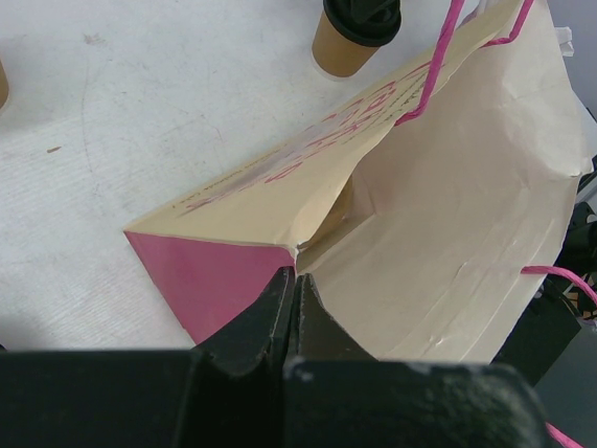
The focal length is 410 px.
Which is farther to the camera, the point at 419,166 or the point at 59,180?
the point at 59,180

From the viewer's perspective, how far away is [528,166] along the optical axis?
0.247 meters

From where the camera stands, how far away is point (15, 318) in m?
0.344

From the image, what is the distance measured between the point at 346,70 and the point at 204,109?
177 mm

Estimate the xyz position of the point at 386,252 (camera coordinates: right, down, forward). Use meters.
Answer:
(0.073, 0.024, 0.338)

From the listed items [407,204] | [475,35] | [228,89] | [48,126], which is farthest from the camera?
[228,89]

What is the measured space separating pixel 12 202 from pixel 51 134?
74 millimetres

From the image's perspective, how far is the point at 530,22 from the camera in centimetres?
22.0

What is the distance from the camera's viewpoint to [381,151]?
35.1cm

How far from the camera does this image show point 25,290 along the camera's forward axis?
1.155ft

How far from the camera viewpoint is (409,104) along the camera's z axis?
19.1 centimetres

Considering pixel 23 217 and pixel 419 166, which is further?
pixel 23 217

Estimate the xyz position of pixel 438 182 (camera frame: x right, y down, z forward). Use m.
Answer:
(0.106, -0.031, 0.309)

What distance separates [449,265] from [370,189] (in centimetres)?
12.9

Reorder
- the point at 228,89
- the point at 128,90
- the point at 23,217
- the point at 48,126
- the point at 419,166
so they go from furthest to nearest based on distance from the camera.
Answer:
1. the point at 228,89
2. the point at 128,90
3. the point at 48,126
4. the point at 23,217
5. the point at 419,166

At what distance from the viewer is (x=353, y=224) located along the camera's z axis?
402 millimetres

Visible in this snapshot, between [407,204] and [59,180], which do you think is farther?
[59,180]

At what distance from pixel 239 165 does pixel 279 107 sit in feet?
0.301

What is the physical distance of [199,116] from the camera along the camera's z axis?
0.447 m

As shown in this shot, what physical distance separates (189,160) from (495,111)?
0.295m

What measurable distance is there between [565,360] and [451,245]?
0.363 metres

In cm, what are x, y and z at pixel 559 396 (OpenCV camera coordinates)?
(32.6, 21.4, 49.4)

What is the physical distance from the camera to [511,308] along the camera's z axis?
22.2cm
